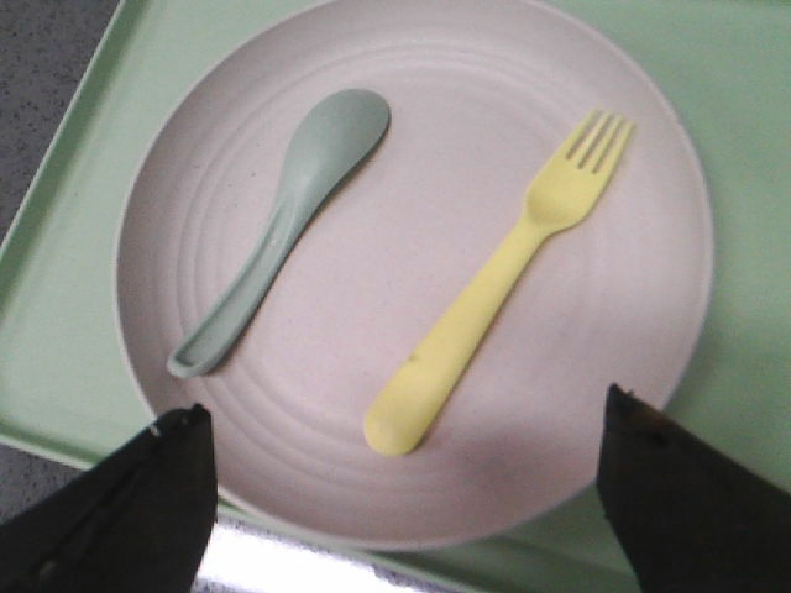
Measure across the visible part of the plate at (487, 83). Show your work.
Actual span ≈ 21.8 cm
Opposite edges: (116, 274), (711, 274)
Apparent span = 711 - 116 = 595 px
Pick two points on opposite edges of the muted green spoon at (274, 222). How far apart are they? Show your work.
Actual span ≈ 14.5 cm
Opposite edges: (169, 369), (369, 91)
Apparent span = √((369 - 169)² + (369 - 91)²) = 342 px
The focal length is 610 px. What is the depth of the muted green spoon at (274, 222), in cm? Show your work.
Depth = focal length · actual span / apparent span = 610 · 14.5 / 342 = 25.9 cm
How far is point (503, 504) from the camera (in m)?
0.193
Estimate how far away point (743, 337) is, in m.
0.222
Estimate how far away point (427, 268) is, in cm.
24.8
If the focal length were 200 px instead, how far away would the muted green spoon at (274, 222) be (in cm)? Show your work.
Depth = focal length · actual span / apparent span = 200 · 14.5 / 342 = 8.5 cm
